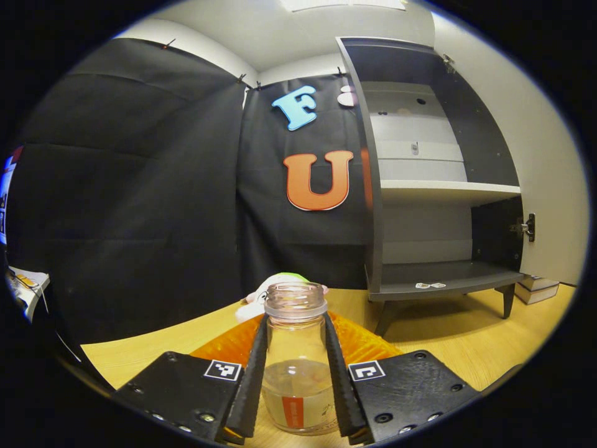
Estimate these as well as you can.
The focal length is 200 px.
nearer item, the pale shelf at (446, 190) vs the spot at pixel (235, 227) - The pale shelf at (446, 190)
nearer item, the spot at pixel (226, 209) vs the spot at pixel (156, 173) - The spot at pixel (156, 173)
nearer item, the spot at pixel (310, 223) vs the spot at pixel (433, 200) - The spot at pixel (433, 200)
